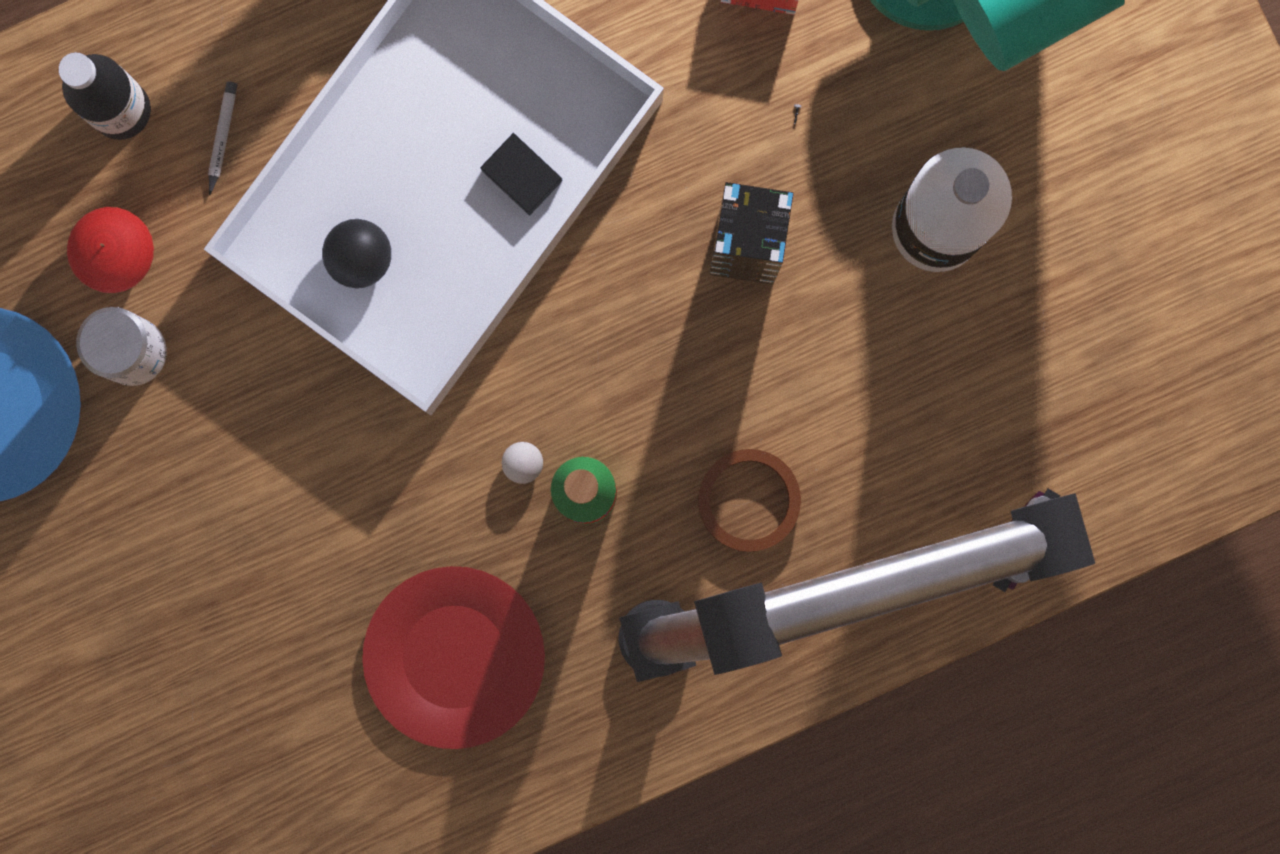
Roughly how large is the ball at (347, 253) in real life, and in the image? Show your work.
True span: about 6.5 cm
Edges: (322, 253), (391, 253)
Apparent span = 391 - 322 = 69 px
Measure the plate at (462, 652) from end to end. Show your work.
True span: about 17.3 cm
Edges: (372, 698), (534, 617)
Apparent span = sqrt((534 - 372)^2 + (698 - 617)^2) = 181 px
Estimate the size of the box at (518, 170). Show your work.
True span: about 6.6 cm
Edges: (496, 150), (546, 197)
Apparent span = sqrt((546 - 496)^2 + (197 - 150)^2) = 69 px
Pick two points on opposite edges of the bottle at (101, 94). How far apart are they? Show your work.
True span: about 5.9 cm
Edges: (80, 116), (125, 71)
Apparent span = sqrt((125 - 80)^2 + (116 - 71)^2) = 64 px
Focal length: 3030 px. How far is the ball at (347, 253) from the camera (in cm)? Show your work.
Distance = focal length * true span / apparent span = 3030 * 6.5 / 69 = 285.4 cm
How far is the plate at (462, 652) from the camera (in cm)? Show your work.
Distance = focal length * true span / apparent span = 3030 * 17.3 / 181 = 289.6 cm
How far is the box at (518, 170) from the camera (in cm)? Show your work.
Distance = focal length * true span / apparent span = 3030 * 6.6 / 69 = 289.8 cm
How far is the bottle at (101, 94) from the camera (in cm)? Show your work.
Distance = focal length * true span / apparent span = 3030 * 5.9 / 64 = 279.3 cm
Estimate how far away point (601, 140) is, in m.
2.94
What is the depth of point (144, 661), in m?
2.91
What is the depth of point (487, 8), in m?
2.94
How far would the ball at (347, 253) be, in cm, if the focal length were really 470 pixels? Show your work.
Distance = focal length * true span / apparent span = 470 * 6.5 / 69 = 44.3 cm
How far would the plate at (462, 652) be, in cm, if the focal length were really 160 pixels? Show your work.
Distance = focal length * true span / apparent span = 160 * 17.3 / 181 = 15.3 cm
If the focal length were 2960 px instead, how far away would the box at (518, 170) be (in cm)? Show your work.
Distance = focal length * true span / apparent span = 2960 * 6.6 / 69 = 283.1 cm
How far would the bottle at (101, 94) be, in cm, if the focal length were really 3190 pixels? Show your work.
Distance = focal length * true span / apparent span = 3190 * 5.9 / 64 = 294.1 cm
